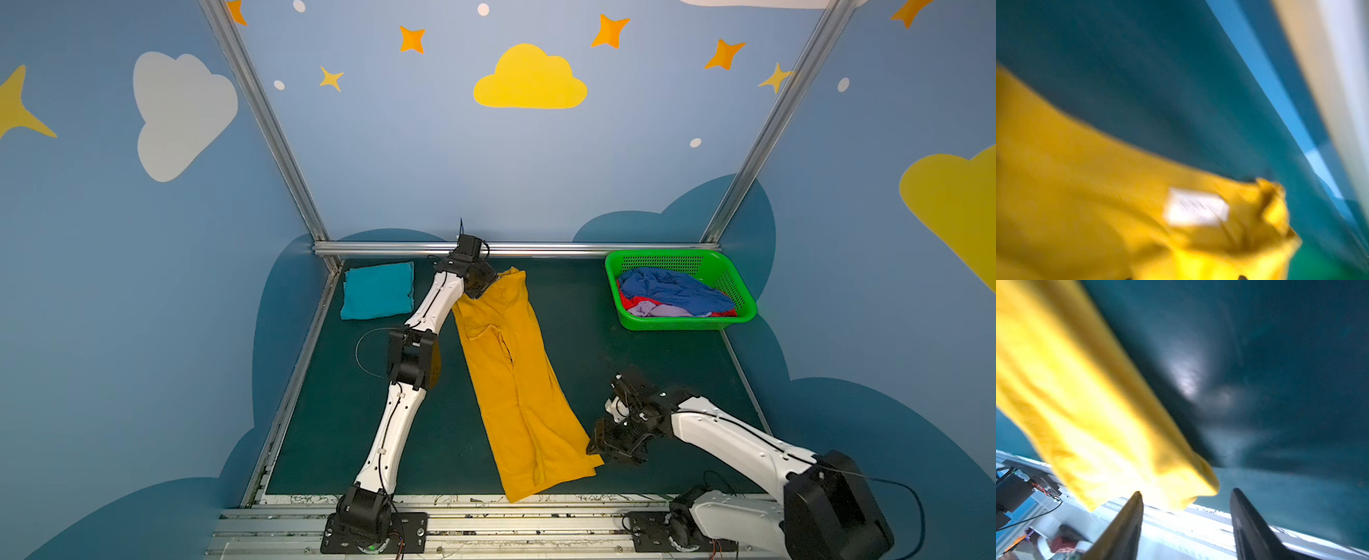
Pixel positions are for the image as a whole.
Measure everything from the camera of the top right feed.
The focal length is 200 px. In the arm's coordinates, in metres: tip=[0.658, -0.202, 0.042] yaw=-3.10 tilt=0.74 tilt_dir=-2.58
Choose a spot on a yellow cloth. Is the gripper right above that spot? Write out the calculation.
Yellow cloth: at (1059, 174)
Going straight down, the gripper lands at: (1170, 260)
Error right in the image ≈ -0.044 m
Error up in the image ≈ 0.046 m
Image right, in the arm's axes = (cos(yaw), sin(yaw)) = (cos(-3.10), sin(-3.10)) = (-0.999, -0.042)
Image up, in the arm's axes = (-sin(yaw), cos(yaw)) = (0.042, -0.999)
Move = error right × image right + error up × image up = -0.044 × (-0.999, -0.042) + 0.046 × (0.042, -0.999) = (0.046, -0.044) m
Target = tip + move = (0.658, -0.202) + (0.046, -0.044) = (0.704, -0.246) m
Length of the move = √(0.046² + (-0.044)²) = 0.064 m
Lined up (within 0.02 m)? 0.064 ≥ 0.02, so no
